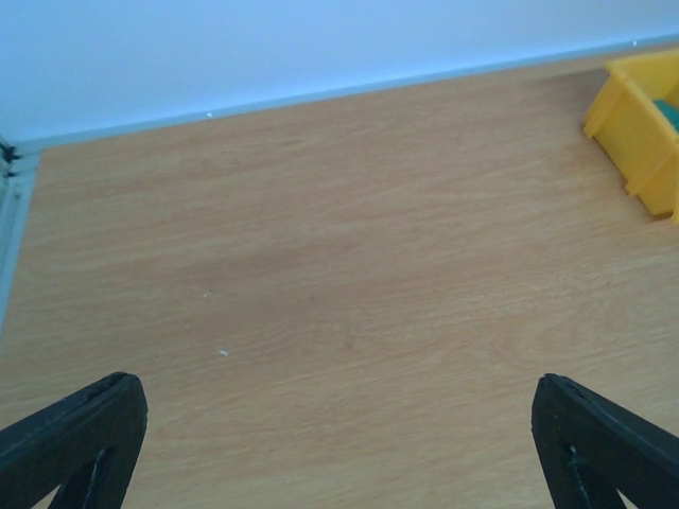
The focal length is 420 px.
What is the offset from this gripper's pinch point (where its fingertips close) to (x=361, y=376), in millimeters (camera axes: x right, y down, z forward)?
(20, 71, 253)

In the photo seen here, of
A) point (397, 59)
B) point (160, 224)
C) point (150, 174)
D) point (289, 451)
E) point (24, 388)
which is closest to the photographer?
point (289, 451)

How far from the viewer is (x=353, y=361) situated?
355 mm

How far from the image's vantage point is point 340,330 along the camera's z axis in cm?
37.1

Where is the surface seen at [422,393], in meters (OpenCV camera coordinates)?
(0.071, 0.117, 0.339)

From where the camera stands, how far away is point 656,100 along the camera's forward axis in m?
0.487

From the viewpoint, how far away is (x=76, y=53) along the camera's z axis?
45.1 centimetres

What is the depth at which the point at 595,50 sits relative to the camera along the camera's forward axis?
58.8cm

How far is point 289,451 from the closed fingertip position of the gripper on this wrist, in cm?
25.7

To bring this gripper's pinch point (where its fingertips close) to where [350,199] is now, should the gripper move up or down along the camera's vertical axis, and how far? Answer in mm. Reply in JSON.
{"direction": "up", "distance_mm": 89}

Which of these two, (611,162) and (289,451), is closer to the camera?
(289,451)

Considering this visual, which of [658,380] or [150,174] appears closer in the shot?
[658,380]

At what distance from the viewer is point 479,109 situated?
1.702ft

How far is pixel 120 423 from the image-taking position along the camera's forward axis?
0.280 ft

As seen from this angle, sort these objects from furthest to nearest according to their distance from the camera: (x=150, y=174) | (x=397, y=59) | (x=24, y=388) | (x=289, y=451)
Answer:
(x=397, y=59) > (x=150, y=174) > (x=24, y=388) > (x=289, y=451)

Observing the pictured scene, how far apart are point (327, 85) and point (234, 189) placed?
204mm

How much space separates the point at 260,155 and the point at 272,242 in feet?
0.409

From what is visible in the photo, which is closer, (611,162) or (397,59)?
(611,162)

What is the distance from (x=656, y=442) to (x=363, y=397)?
29.1 centimetres

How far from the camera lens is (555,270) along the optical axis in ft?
1.296

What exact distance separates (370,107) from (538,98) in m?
0.215

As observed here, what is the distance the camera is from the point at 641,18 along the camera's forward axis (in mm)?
577

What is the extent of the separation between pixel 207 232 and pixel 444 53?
15.36 inches

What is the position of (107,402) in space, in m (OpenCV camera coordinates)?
(-0.045, 0.030, 0.081)

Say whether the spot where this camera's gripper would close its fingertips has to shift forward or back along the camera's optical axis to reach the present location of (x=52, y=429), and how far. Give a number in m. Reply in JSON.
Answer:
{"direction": "back", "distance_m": 0.028}

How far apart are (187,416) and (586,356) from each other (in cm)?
33.7

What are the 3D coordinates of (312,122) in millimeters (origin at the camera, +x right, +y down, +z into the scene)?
(-29, -160, 515)
